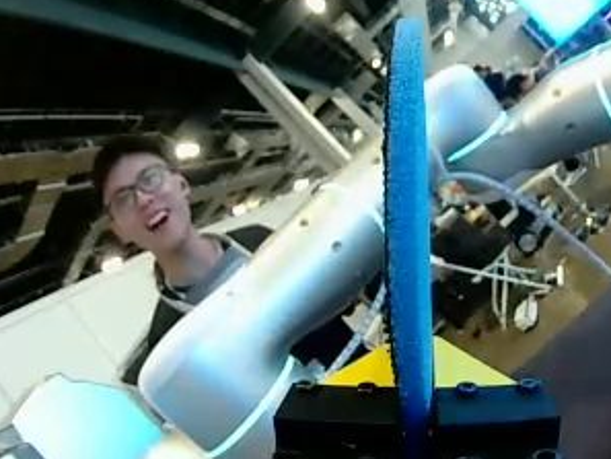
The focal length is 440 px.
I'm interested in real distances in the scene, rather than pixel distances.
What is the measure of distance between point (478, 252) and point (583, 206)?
0.914 m

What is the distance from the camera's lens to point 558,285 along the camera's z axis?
8.086 feet

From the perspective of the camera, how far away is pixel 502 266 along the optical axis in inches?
105.37

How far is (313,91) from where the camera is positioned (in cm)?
695.4

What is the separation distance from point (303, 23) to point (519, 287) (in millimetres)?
5298

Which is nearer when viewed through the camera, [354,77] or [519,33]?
[519,33]

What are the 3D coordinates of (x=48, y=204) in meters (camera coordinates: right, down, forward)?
(-3.463, -0.206, 5.023)

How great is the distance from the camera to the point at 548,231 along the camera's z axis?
3.145 m

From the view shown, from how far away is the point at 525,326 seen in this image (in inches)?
94.58

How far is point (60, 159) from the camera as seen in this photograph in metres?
4.947

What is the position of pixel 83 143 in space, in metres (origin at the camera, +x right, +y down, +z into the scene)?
(-3.068, -1.028, 5.241)

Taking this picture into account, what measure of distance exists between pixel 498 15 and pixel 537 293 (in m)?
4.970

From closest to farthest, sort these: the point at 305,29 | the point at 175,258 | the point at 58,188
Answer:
the point at 175,258 < the point at 58,188 < the point at 305,29

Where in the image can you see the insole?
(408, 192)

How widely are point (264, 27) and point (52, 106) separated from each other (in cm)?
327.9

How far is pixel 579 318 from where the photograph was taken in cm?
80.3

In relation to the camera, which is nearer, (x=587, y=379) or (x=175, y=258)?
(x=587, y=379)

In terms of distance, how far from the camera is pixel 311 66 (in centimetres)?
705.0
